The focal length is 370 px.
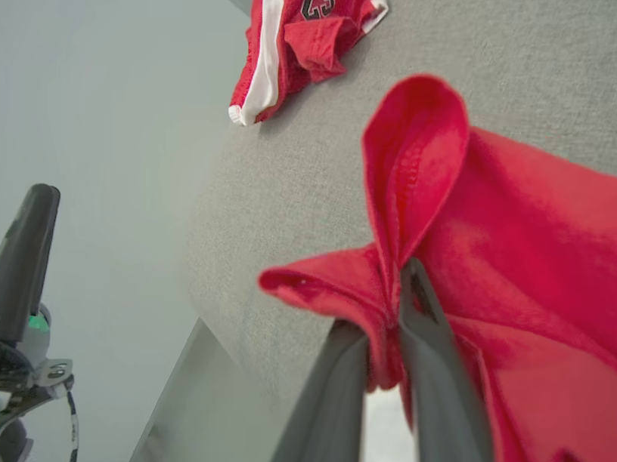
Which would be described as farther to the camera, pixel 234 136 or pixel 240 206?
pixel 234 136

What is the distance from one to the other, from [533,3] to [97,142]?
87.1 cm

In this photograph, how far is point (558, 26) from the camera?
0.638 feet

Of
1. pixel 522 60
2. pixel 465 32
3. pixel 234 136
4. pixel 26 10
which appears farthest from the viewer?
pixel 26 10

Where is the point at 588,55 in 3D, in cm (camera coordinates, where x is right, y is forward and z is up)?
(14.5, 17.2, 9.3)

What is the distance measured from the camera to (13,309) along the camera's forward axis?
0.217 metres

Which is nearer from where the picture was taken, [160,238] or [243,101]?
[243,101]

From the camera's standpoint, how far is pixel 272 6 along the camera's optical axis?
1.034ft

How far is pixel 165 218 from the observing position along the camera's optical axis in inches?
38.76

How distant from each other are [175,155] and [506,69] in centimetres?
84.2

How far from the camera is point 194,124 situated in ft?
3.035

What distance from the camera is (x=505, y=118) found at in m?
0.196

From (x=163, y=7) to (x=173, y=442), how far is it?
0.969 metres

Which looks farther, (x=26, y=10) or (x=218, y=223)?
(x=26, y=10)

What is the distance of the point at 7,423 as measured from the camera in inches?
8.86

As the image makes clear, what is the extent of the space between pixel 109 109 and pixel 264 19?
64.6 cm

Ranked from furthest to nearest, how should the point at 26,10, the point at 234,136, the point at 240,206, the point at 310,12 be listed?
the point at 26,10, the point at 234,136, the point at 240,206, the point at 310,12

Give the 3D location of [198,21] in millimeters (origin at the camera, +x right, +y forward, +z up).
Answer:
(-231, 851, 449)

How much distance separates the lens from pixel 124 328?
899mm

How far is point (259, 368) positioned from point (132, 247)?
752mm

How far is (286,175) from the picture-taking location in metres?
0.366

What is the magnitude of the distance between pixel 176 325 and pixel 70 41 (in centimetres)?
63.6

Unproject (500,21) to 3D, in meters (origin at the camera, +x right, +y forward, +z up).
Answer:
(0.126, 0.230, 0.140)
